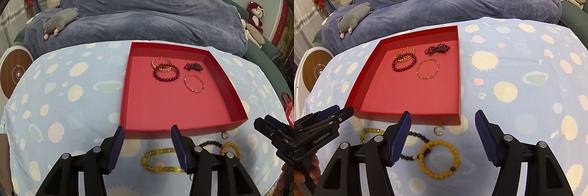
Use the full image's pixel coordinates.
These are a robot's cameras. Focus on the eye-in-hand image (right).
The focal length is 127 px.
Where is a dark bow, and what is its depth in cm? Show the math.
Pixel: (437, 49)
Endpoints: (424, 50), (449, 47)
Size in the image = √((449 − 424)² + (50 − 47)²) = 25 px
Physical size ≈ 6.6 cm
Depth = focal length × physical size / size in the image = 127 × 6.6 / 25 = 33.5 cm
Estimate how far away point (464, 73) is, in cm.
26.3
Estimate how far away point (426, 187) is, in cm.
14.2
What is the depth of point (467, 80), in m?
0.251
